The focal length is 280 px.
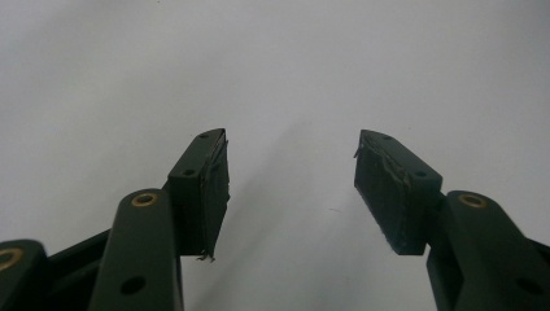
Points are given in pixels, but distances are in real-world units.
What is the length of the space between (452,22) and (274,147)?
152 millimetres

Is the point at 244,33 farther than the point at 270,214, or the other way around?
the point at 244,33

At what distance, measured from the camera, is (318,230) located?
0.449ft

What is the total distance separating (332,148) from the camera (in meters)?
0.152

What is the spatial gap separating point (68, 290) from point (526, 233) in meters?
0.193

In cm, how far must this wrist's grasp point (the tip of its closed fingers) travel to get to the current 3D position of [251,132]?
4.8

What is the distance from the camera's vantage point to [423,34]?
7.22 inches

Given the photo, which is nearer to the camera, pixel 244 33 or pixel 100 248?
pixel 100 248

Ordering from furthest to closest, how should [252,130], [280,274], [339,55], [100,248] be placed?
[339,55], [252,130], [280,274], [100,248]

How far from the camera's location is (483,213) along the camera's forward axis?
6.5 cm

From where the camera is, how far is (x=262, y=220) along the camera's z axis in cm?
13.7

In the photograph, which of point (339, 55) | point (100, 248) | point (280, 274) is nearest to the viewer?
point (100, 248)

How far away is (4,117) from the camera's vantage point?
0.478 feet

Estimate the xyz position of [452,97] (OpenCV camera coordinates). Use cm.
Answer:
(10.6, -3.5, 16.8)

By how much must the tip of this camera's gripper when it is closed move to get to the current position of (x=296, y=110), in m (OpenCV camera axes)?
(0.007, -0.021, 0.051)

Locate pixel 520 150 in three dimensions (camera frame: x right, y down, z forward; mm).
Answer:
(140, -3, 159)

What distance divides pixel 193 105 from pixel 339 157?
8.4cm

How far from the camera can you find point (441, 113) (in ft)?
0.539

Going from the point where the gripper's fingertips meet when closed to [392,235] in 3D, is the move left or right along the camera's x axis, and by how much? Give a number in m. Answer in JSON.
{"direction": "right", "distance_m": 0.029}

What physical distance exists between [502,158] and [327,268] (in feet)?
0.388

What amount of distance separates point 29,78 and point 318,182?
0.168 meters

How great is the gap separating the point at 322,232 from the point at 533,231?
11.1 centimetres

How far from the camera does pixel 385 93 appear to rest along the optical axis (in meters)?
0.166

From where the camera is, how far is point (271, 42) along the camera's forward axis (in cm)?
17.3

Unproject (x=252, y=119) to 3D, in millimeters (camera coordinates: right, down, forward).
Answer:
(-13, -20, 155)

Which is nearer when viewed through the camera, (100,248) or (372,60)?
(100,248)

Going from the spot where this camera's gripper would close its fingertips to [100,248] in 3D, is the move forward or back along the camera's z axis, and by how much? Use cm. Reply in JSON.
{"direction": "back", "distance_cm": 3.8}
